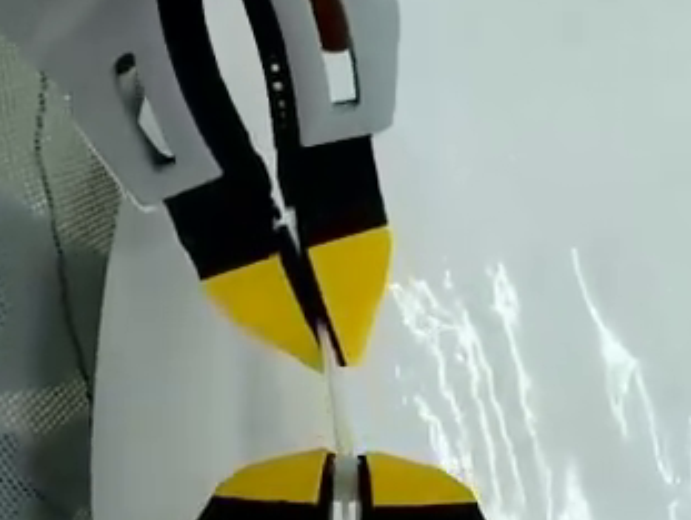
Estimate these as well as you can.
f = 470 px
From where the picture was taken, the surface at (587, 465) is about 18.4 centimeters away.
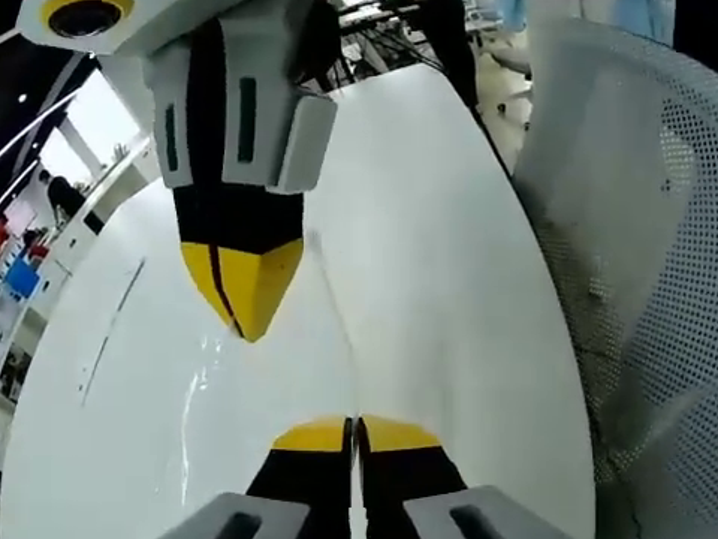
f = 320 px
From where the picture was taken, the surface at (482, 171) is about 29.4 centimeters away.
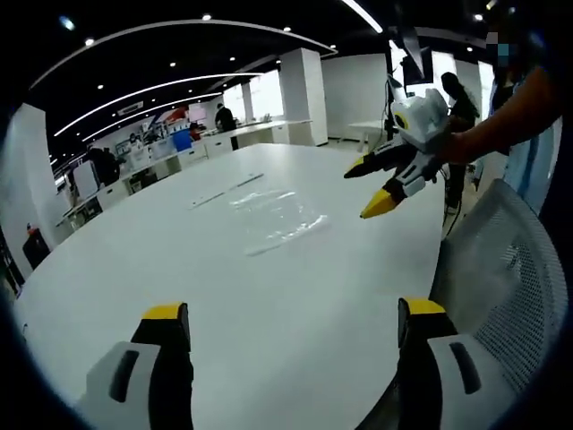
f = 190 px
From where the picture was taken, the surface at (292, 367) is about 14.8 centimeters away.
